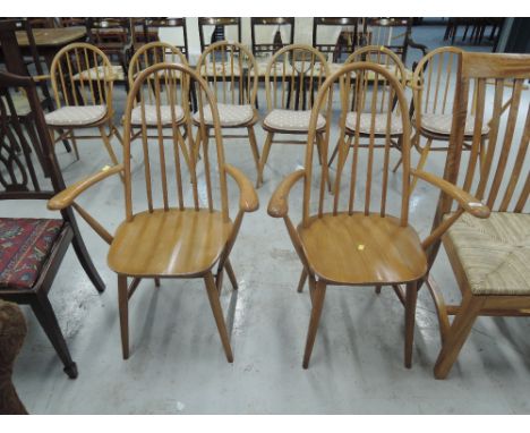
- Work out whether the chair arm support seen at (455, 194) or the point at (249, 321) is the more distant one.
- the point at (249, 321)
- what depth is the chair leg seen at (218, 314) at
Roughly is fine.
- 1.5 meters
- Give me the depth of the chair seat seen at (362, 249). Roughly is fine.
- 1.4 meters
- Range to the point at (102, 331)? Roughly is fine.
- 1.7 meters
